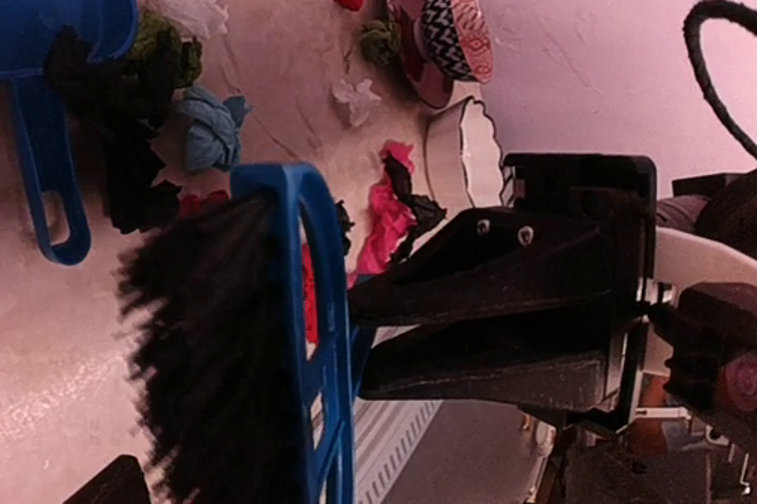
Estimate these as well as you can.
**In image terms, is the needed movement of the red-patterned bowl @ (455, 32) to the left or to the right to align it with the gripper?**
left

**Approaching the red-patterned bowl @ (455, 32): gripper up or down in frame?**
up

